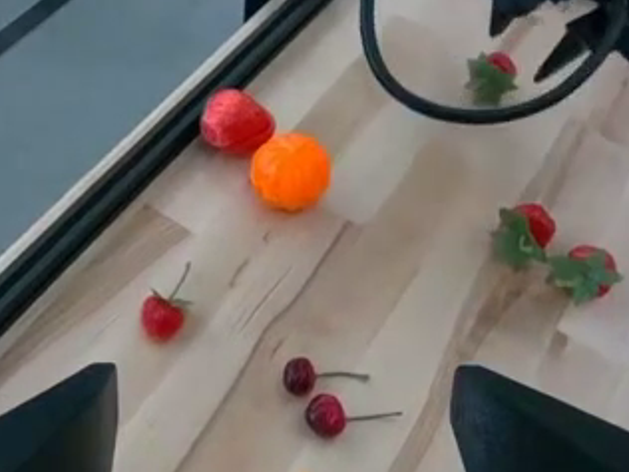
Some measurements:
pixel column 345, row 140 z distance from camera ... 482 mm
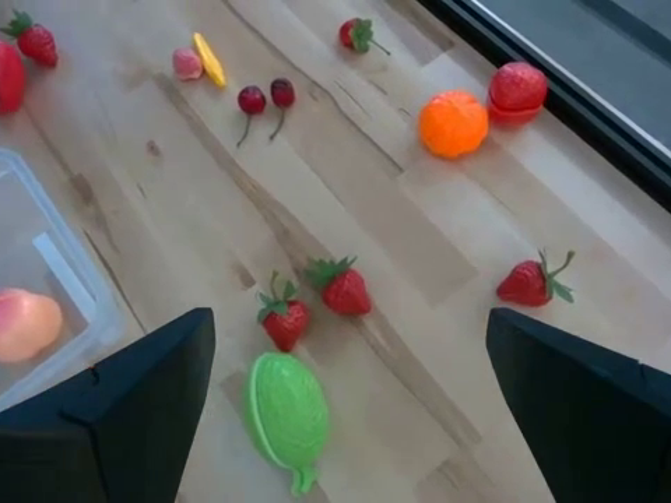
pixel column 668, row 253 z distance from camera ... 330 mm
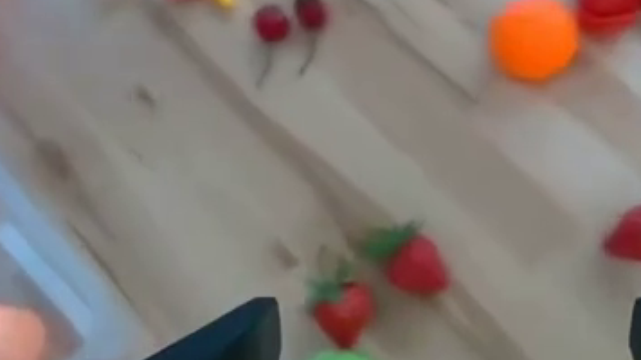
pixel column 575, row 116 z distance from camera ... 340 mm
